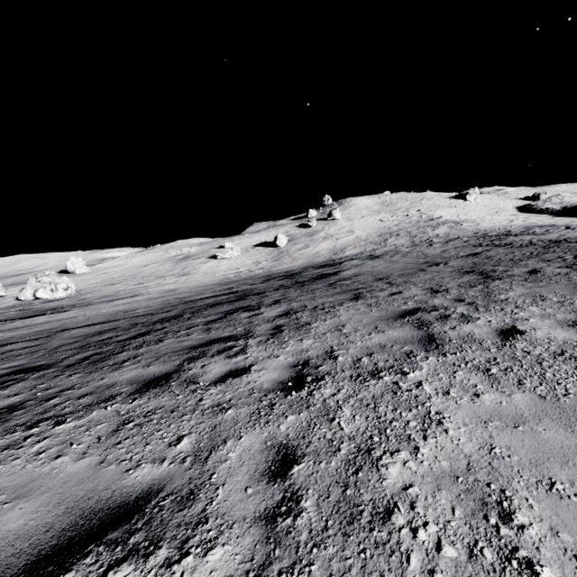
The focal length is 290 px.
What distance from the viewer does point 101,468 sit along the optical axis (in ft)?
8.30

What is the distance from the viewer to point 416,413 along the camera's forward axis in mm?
2713

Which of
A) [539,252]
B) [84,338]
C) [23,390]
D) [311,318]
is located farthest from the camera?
[539,252]

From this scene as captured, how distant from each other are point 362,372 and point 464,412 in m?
1.22

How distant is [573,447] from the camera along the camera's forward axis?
2104 mm

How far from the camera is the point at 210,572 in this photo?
1590 millimetres

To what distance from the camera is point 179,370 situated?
4.60 m

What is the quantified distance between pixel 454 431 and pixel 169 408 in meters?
2.99

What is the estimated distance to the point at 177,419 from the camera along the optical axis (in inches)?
124

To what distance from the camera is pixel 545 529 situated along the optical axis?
160cm

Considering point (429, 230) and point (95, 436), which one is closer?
point (95, 436)

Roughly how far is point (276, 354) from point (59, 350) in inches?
250

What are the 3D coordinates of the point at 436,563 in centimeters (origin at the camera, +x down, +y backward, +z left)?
(143, -151, -77)

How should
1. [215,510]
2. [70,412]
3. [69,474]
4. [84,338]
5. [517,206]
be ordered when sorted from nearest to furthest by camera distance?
[215,510] → [69,474] → [70,412] → [84,338] → [517,206]

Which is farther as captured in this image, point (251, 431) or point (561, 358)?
point (561, 358)

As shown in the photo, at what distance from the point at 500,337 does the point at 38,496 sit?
17.9 feet

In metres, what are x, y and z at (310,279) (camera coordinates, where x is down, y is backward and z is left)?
(-0.49, -16.45, -1.26)

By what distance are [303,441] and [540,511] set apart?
1.59 meters

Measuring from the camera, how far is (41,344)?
340 inches

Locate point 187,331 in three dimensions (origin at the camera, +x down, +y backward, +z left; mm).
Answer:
(1103, -7430, 2589)

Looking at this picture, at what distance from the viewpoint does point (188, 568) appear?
163 cm

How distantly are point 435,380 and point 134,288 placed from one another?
116 feet

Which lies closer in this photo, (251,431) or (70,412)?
(251,431)
